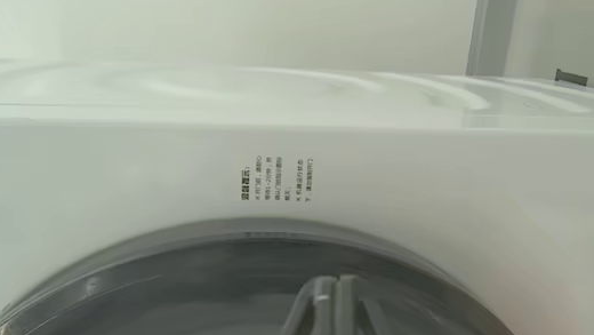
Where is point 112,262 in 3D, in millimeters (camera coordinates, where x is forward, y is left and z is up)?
(380, 120, -62)

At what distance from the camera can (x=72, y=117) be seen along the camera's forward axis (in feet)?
1.275

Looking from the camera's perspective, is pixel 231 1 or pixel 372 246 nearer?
pixel 372 246

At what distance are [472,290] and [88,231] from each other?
0.281 meters

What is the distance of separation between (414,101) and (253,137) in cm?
18.4

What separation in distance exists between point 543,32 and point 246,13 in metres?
0.472

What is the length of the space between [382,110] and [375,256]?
0.128m

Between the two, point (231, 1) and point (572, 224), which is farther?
point (231, 1)

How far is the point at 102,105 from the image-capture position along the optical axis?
0.433 metres

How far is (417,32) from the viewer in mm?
960

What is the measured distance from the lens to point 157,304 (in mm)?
390

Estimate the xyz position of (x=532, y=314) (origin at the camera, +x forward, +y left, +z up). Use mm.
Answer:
(433, -192, -117)

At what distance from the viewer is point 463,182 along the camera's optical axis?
41.0 cm

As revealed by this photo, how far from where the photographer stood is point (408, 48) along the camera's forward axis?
0.964 metres

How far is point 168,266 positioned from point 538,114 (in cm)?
32.3

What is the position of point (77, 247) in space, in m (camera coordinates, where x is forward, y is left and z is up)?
(0.399, 0.148, -0.055)

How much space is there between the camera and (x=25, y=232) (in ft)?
1.300

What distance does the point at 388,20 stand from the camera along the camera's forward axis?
952mm

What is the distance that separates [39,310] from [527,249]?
0.353m

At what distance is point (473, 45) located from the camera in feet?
3.189

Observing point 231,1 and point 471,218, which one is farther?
point 231,1
